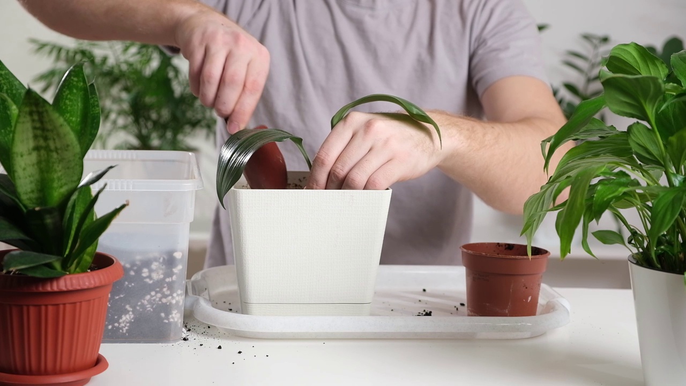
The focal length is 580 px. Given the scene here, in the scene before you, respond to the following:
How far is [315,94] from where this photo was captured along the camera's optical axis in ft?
4.29

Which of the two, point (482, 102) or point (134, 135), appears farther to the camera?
point (134, 135)

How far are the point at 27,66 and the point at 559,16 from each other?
2.41 meters

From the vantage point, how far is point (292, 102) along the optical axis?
1.30 meters

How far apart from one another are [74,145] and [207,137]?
2.10m

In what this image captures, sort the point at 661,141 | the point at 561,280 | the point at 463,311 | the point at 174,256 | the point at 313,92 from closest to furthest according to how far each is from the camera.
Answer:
the point at 661,141
the point at 174,256
the point at 463,311
the point at 313,92
the point at 561,280

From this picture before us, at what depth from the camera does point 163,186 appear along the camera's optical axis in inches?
23.8

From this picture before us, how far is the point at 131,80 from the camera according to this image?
2.33 m

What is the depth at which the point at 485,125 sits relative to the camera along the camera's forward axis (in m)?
1.01

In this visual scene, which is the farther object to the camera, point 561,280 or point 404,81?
point 561,280

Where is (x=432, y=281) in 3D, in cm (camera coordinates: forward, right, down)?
(90, 14, 14)

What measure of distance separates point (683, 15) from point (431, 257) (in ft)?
6.01

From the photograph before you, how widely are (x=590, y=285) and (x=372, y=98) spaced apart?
66.0 inches

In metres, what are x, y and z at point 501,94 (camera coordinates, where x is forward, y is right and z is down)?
(1.24, 0.34, -0.21)

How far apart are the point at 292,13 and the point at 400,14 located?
0.81 ft

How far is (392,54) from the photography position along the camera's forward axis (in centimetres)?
131

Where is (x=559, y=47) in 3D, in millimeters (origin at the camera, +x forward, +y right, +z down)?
(2459, 917, -617)

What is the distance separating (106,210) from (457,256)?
2.85 feet

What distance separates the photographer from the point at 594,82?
2.45m

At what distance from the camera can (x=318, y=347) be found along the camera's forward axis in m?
0.63

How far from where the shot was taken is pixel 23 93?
0.53 meters

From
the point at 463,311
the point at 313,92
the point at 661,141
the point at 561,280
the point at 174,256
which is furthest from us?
the point at 561,280
